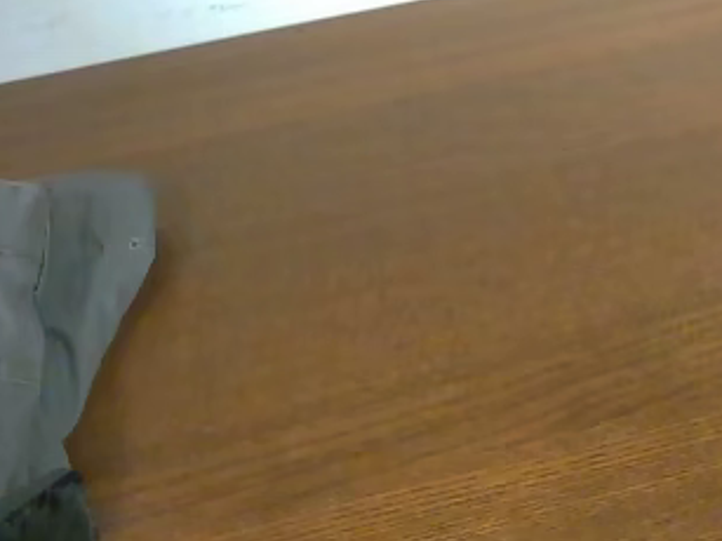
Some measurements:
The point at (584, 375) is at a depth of 29.5 cm.
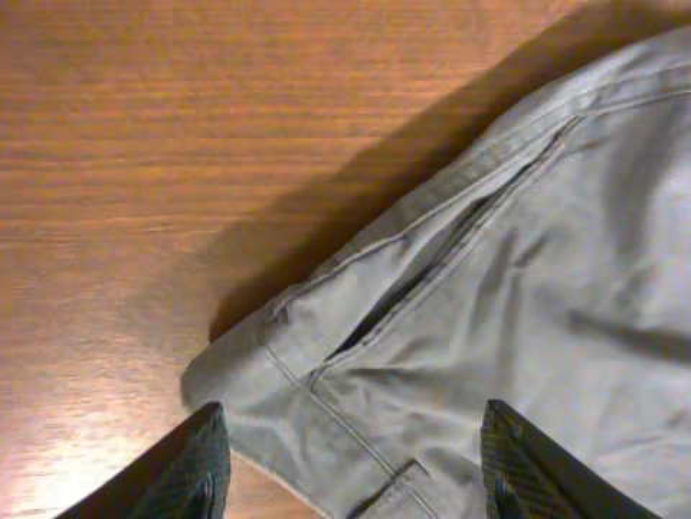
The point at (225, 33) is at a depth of 17.3 cm.
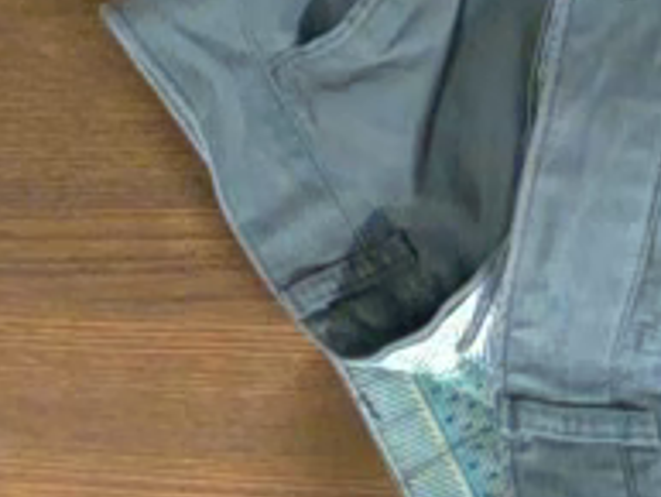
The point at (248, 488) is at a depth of 36.4 cm.
